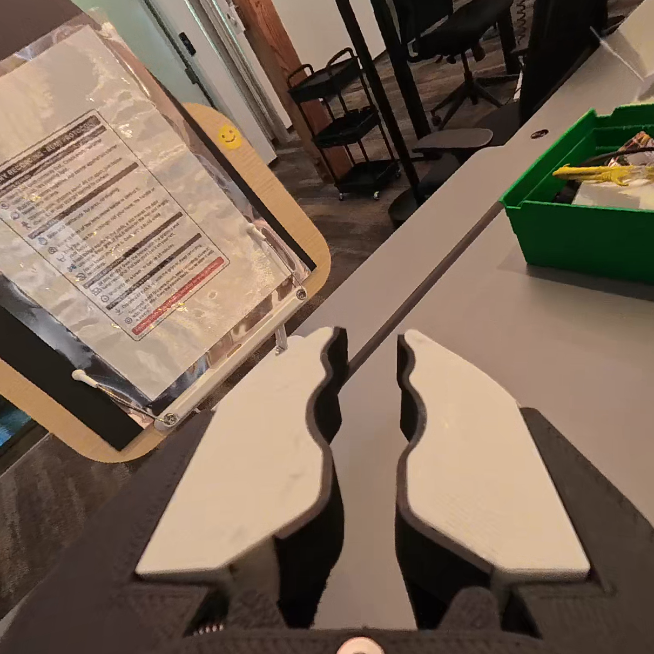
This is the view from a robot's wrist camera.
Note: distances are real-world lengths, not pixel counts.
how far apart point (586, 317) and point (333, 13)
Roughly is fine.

19 feet.

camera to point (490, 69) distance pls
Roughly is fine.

11 feet.

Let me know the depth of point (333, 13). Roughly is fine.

17 feet.

